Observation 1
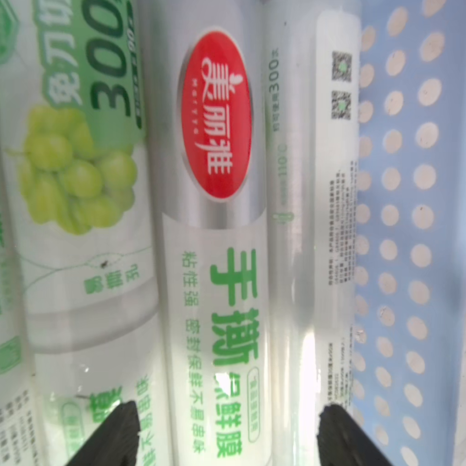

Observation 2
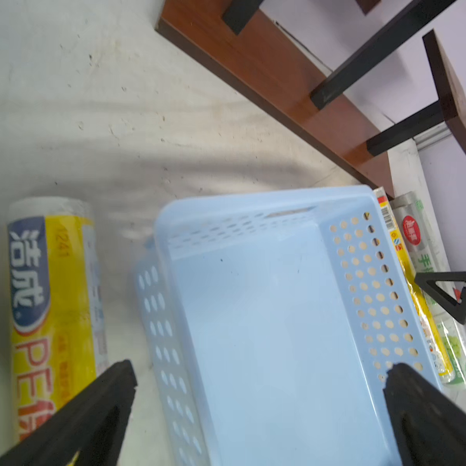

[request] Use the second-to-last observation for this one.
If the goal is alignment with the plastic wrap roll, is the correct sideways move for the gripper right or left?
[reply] right
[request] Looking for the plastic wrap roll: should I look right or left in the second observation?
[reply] left
